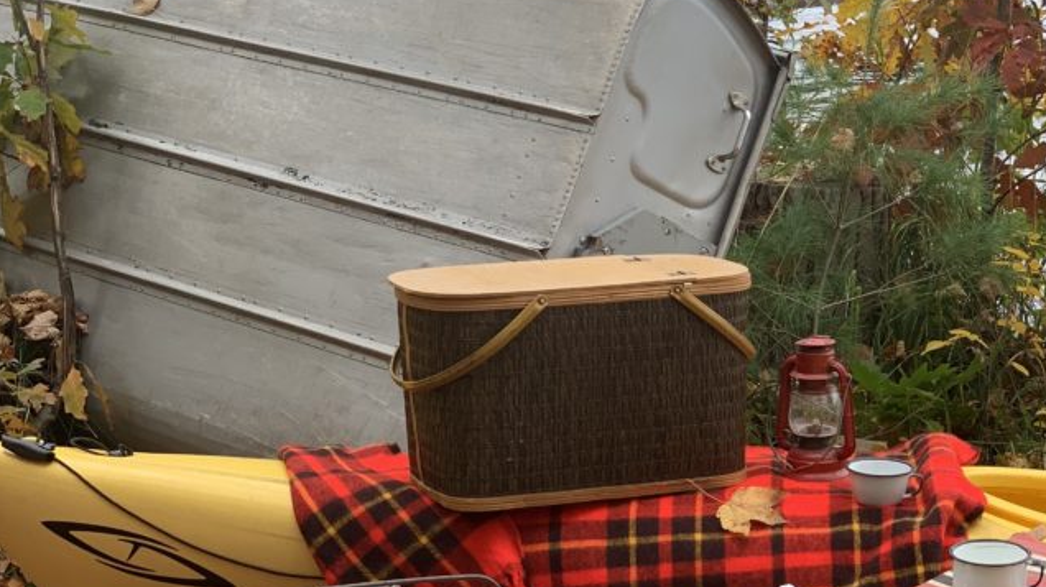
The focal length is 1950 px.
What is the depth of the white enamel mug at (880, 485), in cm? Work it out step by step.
Opposite edges: (848, 477), (914, 477)
True span ≈ 13.2 cm
Span in the image = 914 - 848 = 66 px
Distance = focal length * true span / span in the image = 1950 * 13.2 / 66 = 390.0 cm
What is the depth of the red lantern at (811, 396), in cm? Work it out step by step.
Opposite edges: (816, 336), (816, 473)
True span ≈ 29.5 cm
Span in the image = 473 - 336 = 137 px
Distance = focal length * true span / span in the image = 1950 * 29.5 / 137 = 419.9 cm
